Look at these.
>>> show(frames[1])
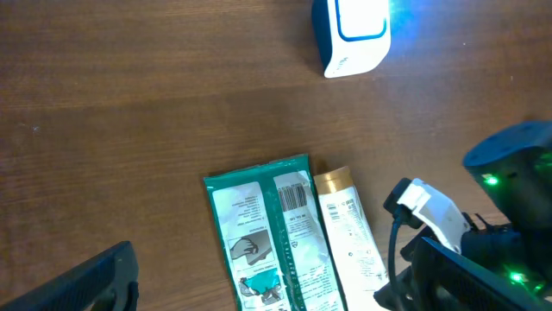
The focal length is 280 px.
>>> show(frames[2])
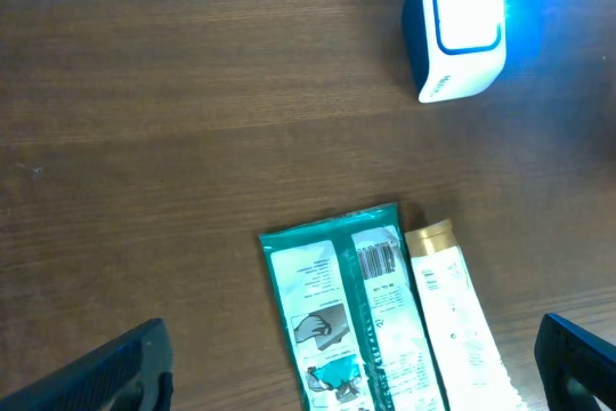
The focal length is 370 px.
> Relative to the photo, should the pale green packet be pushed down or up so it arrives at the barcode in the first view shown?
up
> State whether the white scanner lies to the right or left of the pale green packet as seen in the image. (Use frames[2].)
right
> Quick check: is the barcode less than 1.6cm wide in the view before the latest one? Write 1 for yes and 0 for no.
0
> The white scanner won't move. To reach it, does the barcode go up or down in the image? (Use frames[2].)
up
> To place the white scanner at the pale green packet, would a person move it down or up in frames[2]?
down
